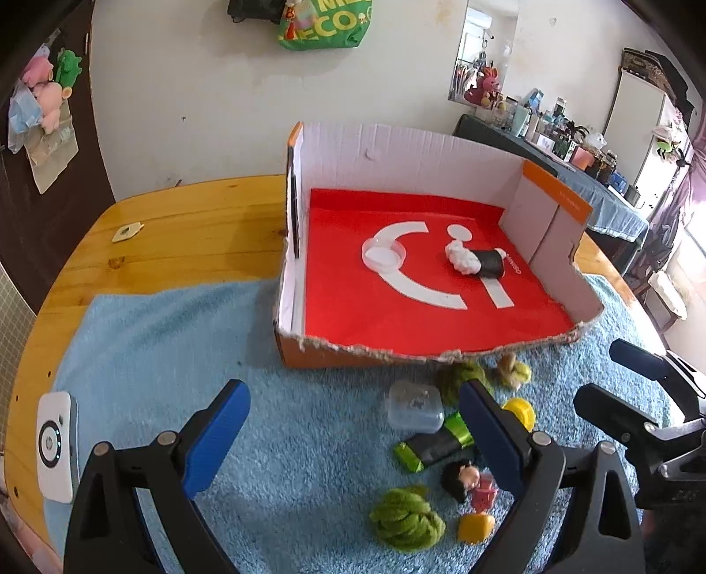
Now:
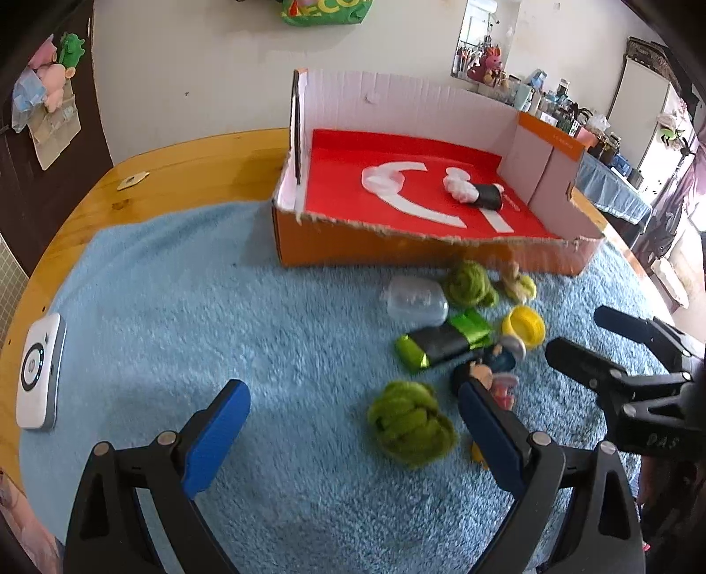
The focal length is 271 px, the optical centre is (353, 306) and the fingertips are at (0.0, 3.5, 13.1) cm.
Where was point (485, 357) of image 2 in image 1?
[473, 459]
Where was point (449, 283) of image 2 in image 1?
[447, 386]
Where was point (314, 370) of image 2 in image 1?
[323, 474]
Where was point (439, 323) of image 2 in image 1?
[435, 430]
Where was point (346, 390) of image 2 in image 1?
[350, 491]
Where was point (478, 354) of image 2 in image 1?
[468, 455]
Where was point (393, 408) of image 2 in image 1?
[390, 516]
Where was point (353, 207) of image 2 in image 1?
[354, 294]
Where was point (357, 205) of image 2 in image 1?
[358, 290]
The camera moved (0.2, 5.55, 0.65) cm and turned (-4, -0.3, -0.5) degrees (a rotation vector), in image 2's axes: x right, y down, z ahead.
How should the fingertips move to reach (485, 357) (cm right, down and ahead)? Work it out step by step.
In image 1: (473, 459)
Lens distortion: too large to triangulate
Depth by eye ~ 13.4 cm
Right of the camera ~ 7.2 cm
Down from the camera ~ 2.8 cm
Offset = (right, down, depth) - fingertips = (7.2, 2.8, 13.4) - (0.0, 3.5, 13.1) = (7.2, -0.7, 0.3) cm
Between the fingers? no
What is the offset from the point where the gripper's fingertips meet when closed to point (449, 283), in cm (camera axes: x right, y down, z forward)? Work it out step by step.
In image 1: (447, 386)
Lens distortion: too large to triangulate
Depth by eye ~ 16.1 cm
Right of the camera ~ 5.9 cm
Down from the camera ~ -1.4 cm
Offset = (right, down, depth) - fingertips = (5.9, -1.4, 16.1) - (0.0, 3.5, 13.1) = (5.9, -4.9, 3.0) cm
Between the fingers? no
